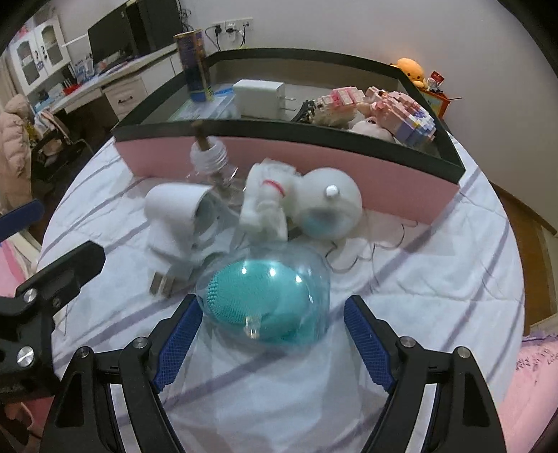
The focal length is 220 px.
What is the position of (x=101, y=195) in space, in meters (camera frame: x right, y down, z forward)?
(-0.183, -0.036, 0.172)

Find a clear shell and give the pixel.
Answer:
(265, 296)

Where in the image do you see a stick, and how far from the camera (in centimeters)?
(201,138), 11.0 centimeters

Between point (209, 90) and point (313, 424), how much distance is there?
271mm

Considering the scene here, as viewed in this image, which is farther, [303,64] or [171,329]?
[303,64]

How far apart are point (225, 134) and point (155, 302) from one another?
0.378 ft

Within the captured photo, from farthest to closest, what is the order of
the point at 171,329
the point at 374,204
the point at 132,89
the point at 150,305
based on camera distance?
1. the point at 132,89
2. the point at 374,204
3. the point at 150,305
4. the point at 171,329

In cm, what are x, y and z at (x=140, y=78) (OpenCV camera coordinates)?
(-61.2, -68.6, 67.8)

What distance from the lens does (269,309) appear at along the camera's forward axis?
0.088m

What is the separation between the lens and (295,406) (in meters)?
0.086

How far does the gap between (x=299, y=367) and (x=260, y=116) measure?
0.723 ft

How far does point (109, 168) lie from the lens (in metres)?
0.195

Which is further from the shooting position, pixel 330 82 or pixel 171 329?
pixel 330 82

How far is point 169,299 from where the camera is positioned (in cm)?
11.8

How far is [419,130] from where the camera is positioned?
0.125 meters

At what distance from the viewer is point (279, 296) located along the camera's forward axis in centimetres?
9.0

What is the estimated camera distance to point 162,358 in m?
0.060

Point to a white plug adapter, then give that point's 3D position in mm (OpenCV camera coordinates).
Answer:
(179, 218), at (-47, -4, 98)

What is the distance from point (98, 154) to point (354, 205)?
326 millimetres

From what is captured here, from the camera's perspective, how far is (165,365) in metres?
0.061
